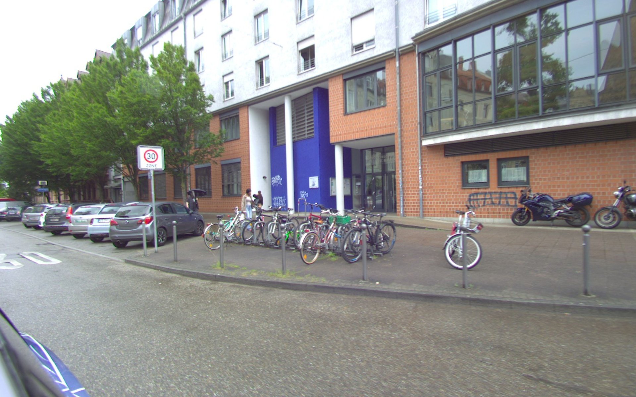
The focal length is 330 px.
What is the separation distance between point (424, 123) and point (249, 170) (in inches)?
469

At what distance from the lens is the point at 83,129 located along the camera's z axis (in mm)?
22334

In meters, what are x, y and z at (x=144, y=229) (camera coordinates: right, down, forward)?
(-4.51, 0.85, 8.86)

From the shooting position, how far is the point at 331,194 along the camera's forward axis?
60.2 feet

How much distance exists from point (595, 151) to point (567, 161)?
732mm

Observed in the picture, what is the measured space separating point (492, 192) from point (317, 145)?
357 inches

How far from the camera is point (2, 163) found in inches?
1543

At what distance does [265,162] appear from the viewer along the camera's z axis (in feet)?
74.1

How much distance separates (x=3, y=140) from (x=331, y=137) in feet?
127

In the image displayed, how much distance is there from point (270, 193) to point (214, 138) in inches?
213

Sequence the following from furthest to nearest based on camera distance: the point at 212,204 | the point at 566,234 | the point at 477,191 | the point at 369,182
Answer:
1. the point at 212,204
2. the point at 369,182
3. the point at 477,191
4. the point at 566,234

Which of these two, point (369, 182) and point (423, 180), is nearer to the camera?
point (423, 180)

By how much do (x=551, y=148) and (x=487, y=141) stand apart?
1.99 metres

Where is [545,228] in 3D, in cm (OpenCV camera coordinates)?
(681, 89, 967)

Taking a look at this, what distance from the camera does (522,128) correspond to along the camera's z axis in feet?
35.9

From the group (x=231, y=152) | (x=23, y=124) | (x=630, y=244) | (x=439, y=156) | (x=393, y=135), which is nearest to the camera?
(x=630, y=244)

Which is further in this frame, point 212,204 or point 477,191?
point 212,204

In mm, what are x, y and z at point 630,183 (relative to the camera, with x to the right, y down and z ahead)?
(8838, -389, 9188)

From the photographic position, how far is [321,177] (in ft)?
59.3

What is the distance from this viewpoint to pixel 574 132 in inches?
413

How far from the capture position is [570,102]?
32.6 feet

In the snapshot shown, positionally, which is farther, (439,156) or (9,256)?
(439,156)

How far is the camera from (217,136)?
20.7m
